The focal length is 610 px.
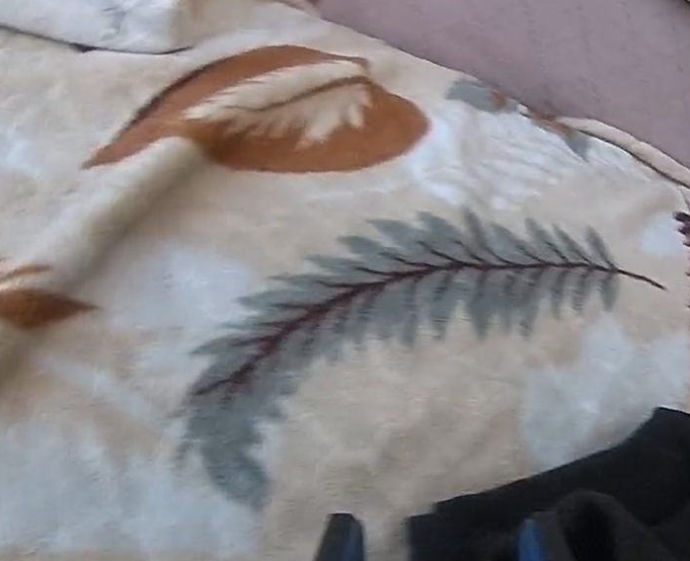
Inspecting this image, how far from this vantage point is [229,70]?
0.272 meters

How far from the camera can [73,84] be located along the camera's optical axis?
231 millimetres

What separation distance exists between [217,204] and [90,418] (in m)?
0.095

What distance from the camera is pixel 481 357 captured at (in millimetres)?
220

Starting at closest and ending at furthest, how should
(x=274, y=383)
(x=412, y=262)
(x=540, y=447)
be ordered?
(x=274, y=383) < (x=540, y=447) < (x=412, y=262)

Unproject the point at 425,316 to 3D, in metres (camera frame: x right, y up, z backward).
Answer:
(0.030, -0.013, -0.224)

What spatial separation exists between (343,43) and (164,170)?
6.90 inches

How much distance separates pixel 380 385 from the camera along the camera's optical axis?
19.6 centimetres

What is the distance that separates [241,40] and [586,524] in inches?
10.67

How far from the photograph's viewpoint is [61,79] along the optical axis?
23.0 cm

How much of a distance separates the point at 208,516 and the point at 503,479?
9.9cm

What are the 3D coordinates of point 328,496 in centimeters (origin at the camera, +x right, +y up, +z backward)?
(-0.6, -6.1, -16.5)

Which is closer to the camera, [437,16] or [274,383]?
[274,383]

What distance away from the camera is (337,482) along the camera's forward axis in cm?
16.9

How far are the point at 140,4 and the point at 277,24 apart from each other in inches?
3.65

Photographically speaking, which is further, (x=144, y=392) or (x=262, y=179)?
(x=262, y=179)

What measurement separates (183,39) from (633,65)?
299 millimetres

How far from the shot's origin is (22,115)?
211 millimetres

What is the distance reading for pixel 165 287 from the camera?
7.49 inches

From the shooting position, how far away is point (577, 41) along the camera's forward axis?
36.9 cm

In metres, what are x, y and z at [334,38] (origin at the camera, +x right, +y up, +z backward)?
(-0.010, 0.142, -0.335)

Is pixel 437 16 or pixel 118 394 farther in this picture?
pixel 437 16

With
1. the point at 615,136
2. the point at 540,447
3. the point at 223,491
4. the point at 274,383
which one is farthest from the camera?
the point at 615,136
